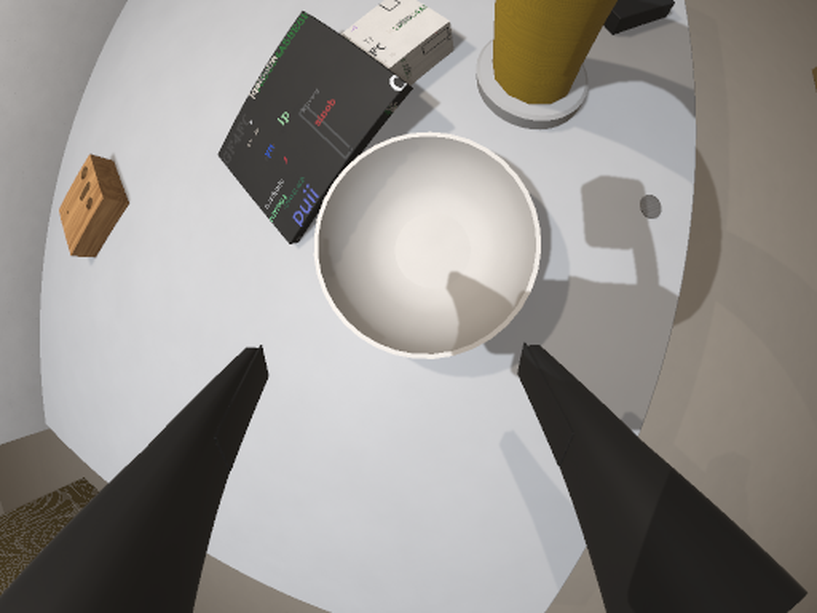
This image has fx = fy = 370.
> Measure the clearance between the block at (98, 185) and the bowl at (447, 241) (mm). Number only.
285
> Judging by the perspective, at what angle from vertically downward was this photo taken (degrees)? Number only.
11
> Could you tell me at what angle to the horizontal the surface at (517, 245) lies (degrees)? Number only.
62
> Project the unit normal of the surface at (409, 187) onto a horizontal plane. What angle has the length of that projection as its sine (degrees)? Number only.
45
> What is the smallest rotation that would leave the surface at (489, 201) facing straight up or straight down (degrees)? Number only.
51
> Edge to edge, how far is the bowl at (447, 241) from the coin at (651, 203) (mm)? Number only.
110
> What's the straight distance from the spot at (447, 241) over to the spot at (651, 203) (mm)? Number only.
169
